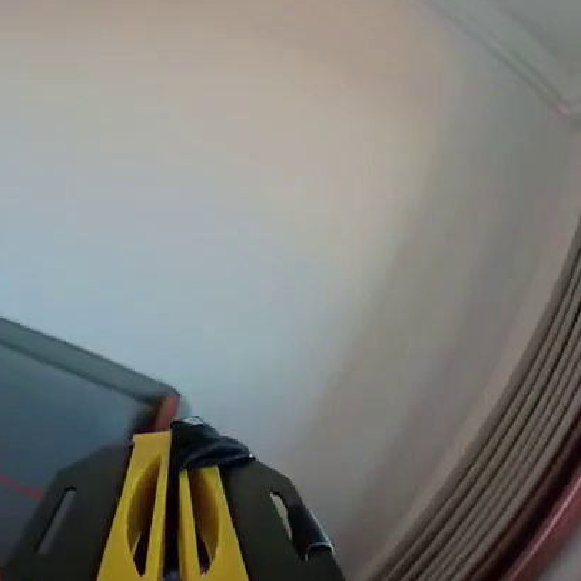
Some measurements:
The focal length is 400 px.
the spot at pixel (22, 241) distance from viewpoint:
37.8in.
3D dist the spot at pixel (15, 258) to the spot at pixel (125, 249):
12.3in.
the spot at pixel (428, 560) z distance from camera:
43.2in.
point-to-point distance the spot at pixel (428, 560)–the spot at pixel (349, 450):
17.8in.
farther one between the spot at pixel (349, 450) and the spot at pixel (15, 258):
The spot at pixel (349, 450).
